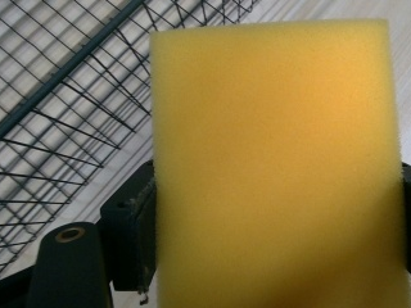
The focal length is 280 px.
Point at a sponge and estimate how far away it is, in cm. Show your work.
Location: (274, 159)
Edge pixels: (154, 169), (400, 163)
Span in the image = √((400 − 154)² + (169 − 163)²) = 246 px
True span ≈ 6.7 cm
Distance = focal length × true span / span in the image = 280 × 6.7 / 246 = 7.6 cm
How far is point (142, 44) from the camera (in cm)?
17.5
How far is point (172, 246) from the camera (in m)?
0.074
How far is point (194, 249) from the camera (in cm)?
7.3
